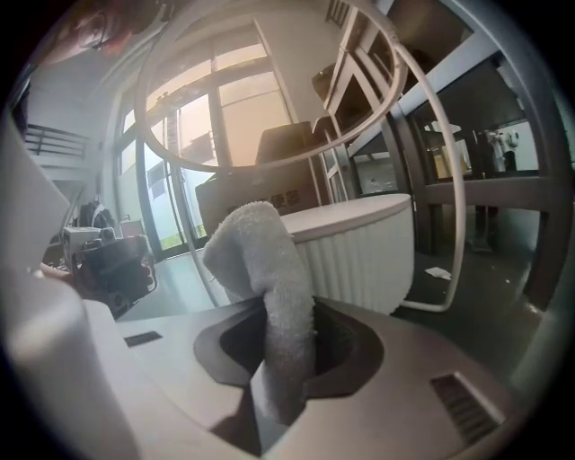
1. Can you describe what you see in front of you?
A pale, fuzzy cloth is held in your gripper in front of a white ribbed container with a thin hoop above it, in a room with tall windows, a cardboard box and dark-framed glass panels.
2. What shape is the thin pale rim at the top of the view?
A round hoop
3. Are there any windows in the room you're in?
Yes, tall ones
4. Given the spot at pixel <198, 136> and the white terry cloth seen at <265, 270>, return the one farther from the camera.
The spot at pixel <198, 136> lies farther out.
